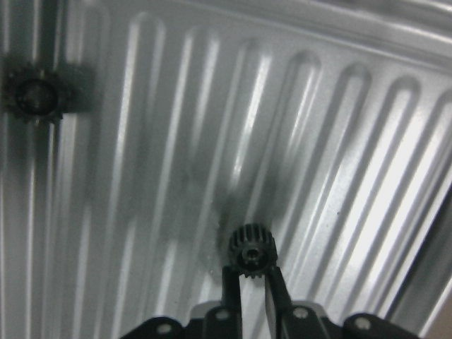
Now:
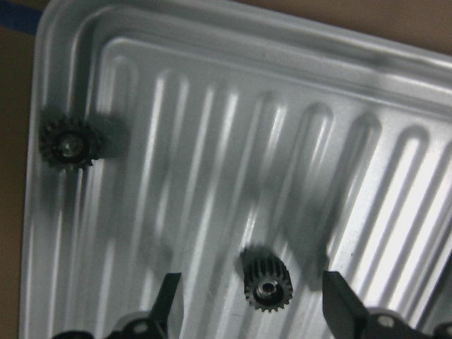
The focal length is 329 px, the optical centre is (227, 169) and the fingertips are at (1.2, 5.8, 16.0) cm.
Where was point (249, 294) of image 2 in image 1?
[233, 258]
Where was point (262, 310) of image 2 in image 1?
[246, 276]
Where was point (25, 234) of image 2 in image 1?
out of view
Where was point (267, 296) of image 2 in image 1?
[251, 262]
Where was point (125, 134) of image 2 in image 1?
[97, 86]
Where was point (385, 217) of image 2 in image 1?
[373, 173]
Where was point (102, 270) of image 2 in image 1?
[80, 232]
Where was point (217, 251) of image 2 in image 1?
[201, 212]
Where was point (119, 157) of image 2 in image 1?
[92, 111]
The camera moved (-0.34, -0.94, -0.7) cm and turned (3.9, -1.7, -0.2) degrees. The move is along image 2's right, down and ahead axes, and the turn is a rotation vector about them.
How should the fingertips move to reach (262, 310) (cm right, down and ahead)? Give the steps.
In image 1: (246, 276)
Lens distortion: small
Corrected for the turn = (246, 276) rotated by (-3.9, 1.7, 0.2) degrees = (256, 302)
Shift in y = 302 - 310 = -8 px, too small to triangulate
Estimated depth ≈ 14.9 cm
Right of the camera = (x - centre x) × depth / focal length = (262 - 227) × 14.9 / 329 = 1.6 cm
Down from the camera = (y - centre y) × depth / focal length = (310 - 169) × 14.9 / 329 = 6.4 cm
From the fingertips = (right, down, depth) - fingertips = (1.6, 6.4, 14.9) - (1.2, 5.8, 16.0) = (0.4, 0.6, -1.1) cm
If I closed now, would that point be between the fingertips? yes
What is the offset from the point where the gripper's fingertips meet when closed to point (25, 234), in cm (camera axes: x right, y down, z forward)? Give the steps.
In image 1: out of view, so can't triangulate
Estimated depth ≈ 14.3 cm
Right of the camera = (x - centre x) × depth / focal length = (25 - 227) × 14.3 / 329 = -8.8 cm
Down from the camera = (y - centre y) × depth / focal length = (234 - 169) × 14.3 / 329 = 2.8 cm
From the fingertips = (right, down, depth) - fingertips = (-8.8, 2.8, 14.3) - (1.2, 5.8, 16.0) = (-10.0, -3.0, -1.7) cm
If I closed now, would that point be between the fingertips? no
